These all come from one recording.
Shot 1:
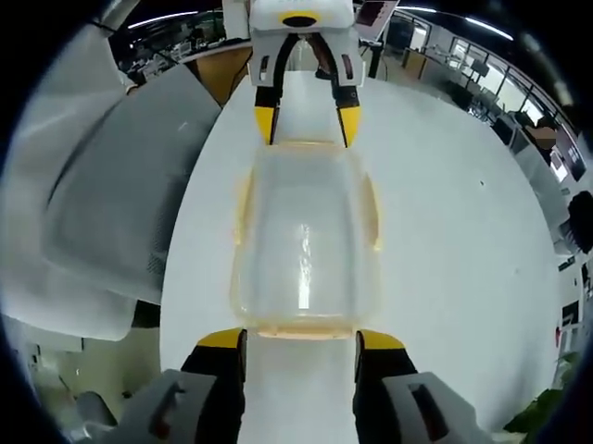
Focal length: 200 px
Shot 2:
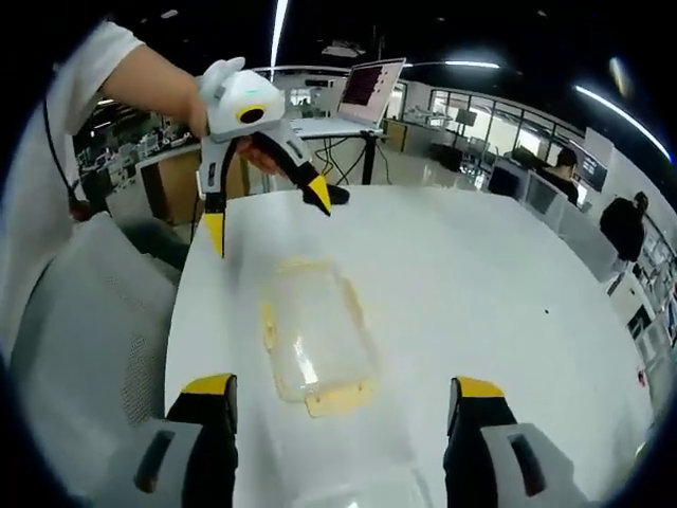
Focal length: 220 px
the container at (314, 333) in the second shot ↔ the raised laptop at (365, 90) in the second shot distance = 0.711 m
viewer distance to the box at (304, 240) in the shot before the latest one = 0.221 m
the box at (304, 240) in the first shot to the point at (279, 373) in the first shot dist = 0.149 m
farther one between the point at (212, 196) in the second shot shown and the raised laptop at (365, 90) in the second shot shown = the raised laptop at (365, 90) in the second shot shown
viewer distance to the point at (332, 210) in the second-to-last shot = 0.239 m
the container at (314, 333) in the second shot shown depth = 0.241 m
